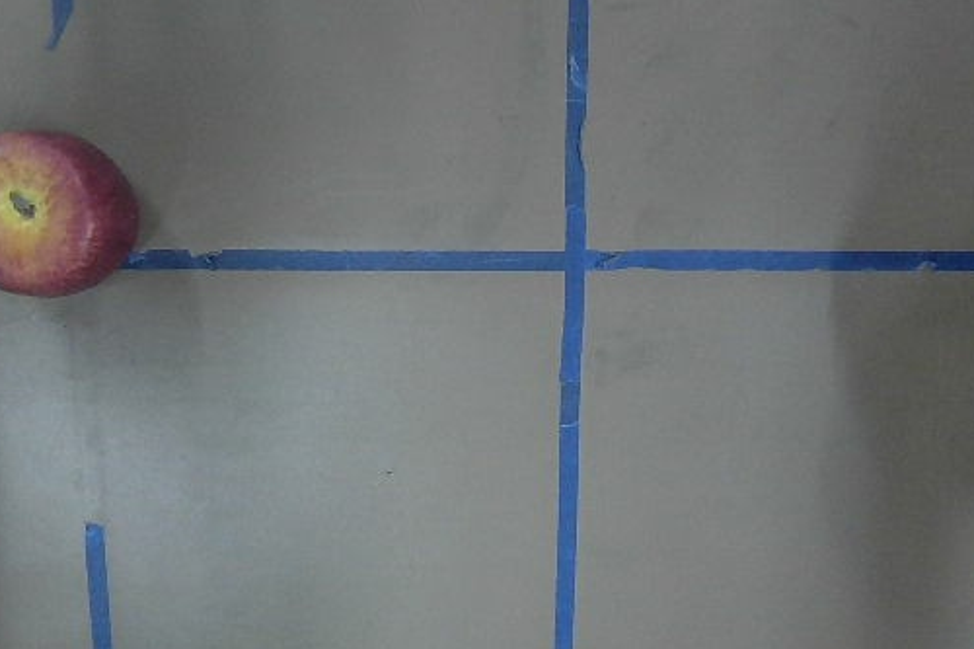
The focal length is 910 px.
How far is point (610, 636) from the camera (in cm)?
48.6
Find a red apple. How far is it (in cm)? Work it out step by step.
Pixel: (39, 211)
Edges: (39, 133), (39, 295)
Size in the image = 295 - 133 = 162 px
Physical size ≈ 6.8 cm
Distance from the camera = focal length · physical size / size in the image = 910 · 6.8 / 162 = 38.2 cm
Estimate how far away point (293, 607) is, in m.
0.478
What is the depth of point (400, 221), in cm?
44.3
